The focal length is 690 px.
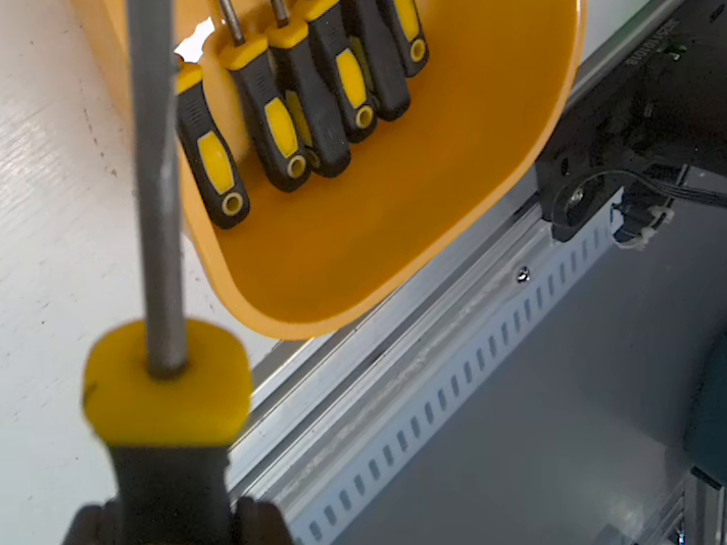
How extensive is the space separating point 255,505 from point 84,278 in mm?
163

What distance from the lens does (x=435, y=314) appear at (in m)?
0.392

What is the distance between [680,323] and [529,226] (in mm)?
259

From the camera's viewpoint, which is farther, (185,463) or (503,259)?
(503,259)

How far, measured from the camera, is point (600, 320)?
531mm

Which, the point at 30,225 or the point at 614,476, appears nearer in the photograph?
the point at 30,225

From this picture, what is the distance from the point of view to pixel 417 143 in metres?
0.277

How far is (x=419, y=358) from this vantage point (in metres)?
0.394

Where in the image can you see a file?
[166, 392]

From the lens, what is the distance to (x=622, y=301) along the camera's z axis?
53.9 centimetres

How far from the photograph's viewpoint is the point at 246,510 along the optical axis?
0.092m

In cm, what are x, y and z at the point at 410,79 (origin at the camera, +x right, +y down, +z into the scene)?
(1.8, -7.4, 28.3)

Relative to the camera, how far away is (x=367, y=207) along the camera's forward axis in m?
0.266

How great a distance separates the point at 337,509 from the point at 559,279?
18.7 centimetres

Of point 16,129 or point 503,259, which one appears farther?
point 503,259

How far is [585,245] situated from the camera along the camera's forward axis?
0.470 m

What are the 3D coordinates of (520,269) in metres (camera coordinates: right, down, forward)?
(0.082, -0.005, 0.426)

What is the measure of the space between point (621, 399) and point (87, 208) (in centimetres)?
48.8
